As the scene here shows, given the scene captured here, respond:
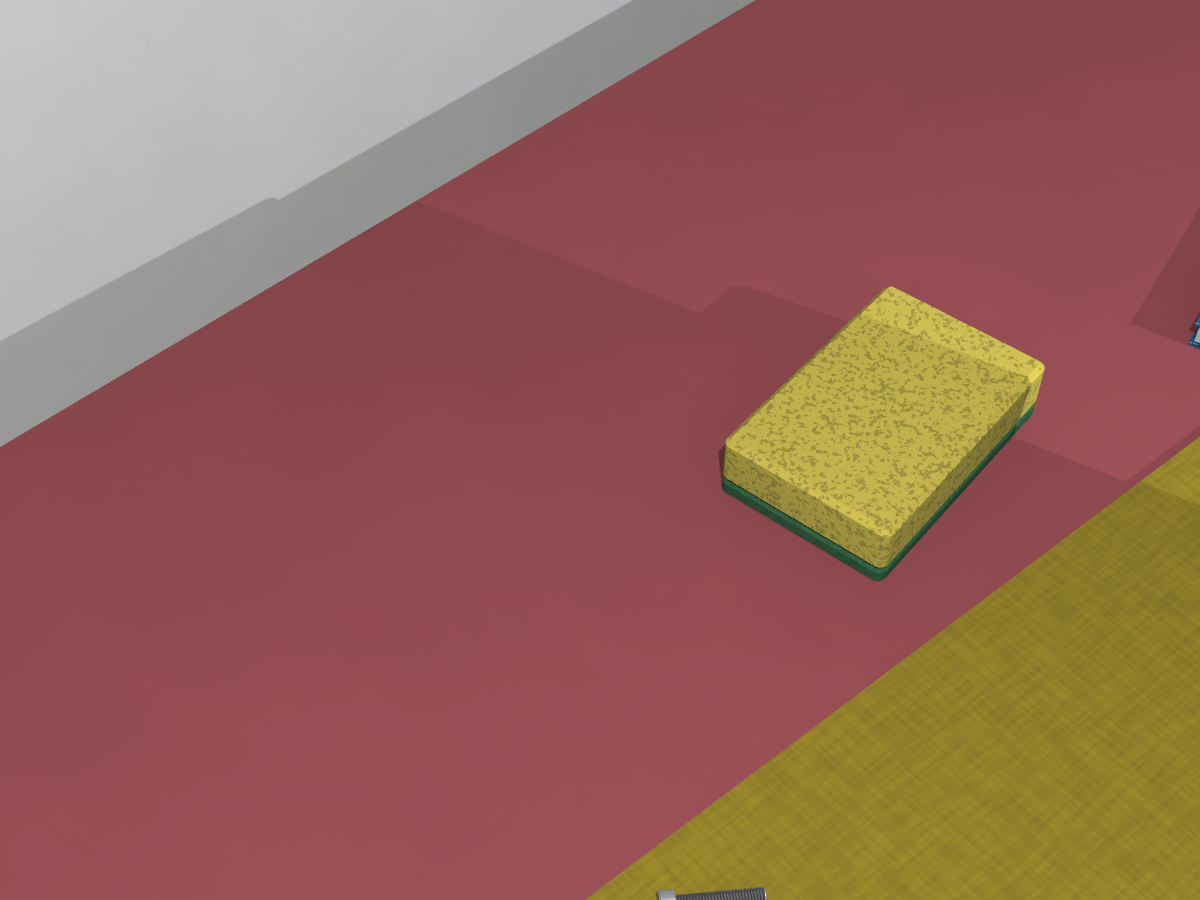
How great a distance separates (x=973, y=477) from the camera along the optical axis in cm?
59.9

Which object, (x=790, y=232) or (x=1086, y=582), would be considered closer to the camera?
(x=1086, y=582)

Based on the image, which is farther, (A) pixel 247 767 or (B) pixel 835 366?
(B) pixel 835 366

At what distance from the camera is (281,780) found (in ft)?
1.712

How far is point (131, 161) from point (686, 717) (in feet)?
1.035

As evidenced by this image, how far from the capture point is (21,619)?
0.562 meters

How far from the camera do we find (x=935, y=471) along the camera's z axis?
57.1cm

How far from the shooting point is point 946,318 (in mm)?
620

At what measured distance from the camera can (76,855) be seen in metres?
0.505

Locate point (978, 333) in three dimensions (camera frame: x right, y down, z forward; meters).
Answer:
(0.133, -0.041, 0.615)

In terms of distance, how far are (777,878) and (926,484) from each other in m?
0.142

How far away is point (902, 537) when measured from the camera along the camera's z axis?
56.5cm

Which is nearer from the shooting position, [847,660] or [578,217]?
[847,660]

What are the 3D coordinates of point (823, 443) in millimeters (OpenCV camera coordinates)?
(74, -2, 579)

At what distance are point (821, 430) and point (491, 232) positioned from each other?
17.7cm

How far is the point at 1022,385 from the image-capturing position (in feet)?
1.962

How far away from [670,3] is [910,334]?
0.322 meters
